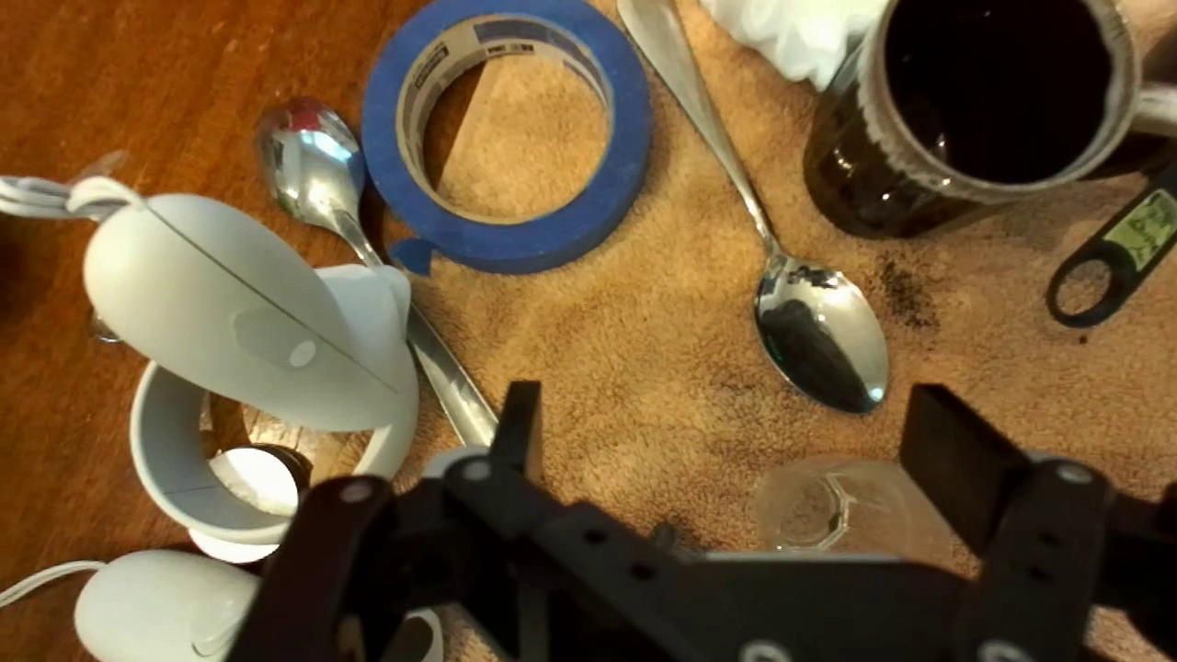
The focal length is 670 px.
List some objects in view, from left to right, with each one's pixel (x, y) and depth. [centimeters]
white computer mouse: [157, 605], 23.2 cm
white computer mouse: [200, 288], 15.3 cm
metal spoon: [314, 168], 26.6 cm
blue tape roll: [446, 38], 25.8 cm
brown towel: [664, 400], 26.5 cm
metal spoon: [817, 326], 25.1 cm
glass coffee mug: [943, 112], 24.3 cm
black measuring spoon: [1133, 243], 23.5 cm

